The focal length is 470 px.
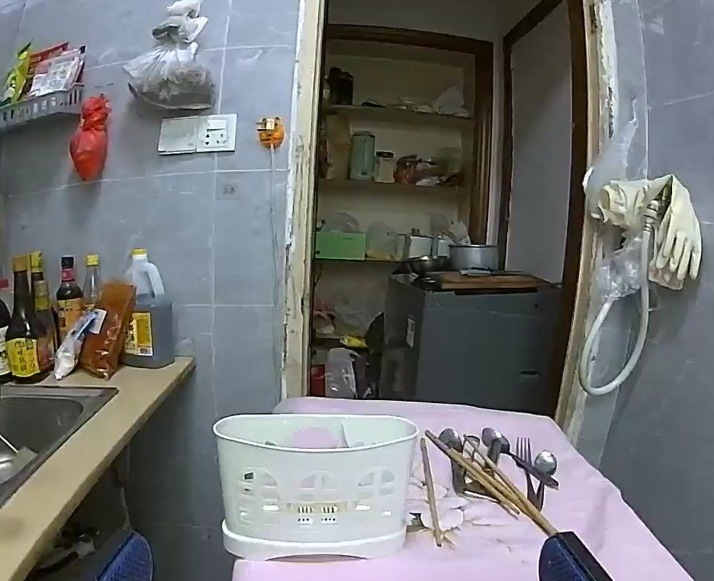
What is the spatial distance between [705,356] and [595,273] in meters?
0.359

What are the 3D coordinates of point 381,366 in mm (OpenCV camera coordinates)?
(104, 318, 1947)

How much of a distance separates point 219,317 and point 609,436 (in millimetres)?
1046

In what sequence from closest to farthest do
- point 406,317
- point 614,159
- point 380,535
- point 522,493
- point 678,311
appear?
1. point 380,535
2. point 522,493
3. point 678,311
4. point 614,159
5. point 406,317

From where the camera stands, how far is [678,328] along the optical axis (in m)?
0.876

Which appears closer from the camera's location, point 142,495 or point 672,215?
point 672,215

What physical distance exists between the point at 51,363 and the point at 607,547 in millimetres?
1063

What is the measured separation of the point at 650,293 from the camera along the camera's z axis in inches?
37.24

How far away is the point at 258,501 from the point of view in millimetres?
384

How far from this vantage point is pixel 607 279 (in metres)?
0.946

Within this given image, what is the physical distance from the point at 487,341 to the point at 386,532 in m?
1.119

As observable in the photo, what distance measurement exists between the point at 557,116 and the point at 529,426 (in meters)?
1.317

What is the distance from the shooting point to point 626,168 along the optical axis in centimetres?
98.1

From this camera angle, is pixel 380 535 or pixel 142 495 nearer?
pixel 380 535

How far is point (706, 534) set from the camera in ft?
2.140

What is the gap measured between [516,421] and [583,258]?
54.4 cm

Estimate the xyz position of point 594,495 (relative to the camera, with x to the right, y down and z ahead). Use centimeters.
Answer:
(32.6, 25.7, 53.0)

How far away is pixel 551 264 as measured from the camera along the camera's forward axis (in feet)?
5.372

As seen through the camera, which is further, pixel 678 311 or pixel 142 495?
pixel 142 495

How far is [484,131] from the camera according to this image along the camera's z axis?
219.8 centimetres

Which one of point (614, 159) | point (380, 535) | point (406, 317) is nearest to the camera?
point (380, 535)

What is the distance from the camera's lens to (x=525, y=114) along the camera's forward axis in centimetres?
189.4

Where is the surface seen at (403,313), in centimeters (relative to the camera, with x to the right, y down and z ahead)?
(16.2, 7.8, 162.7)
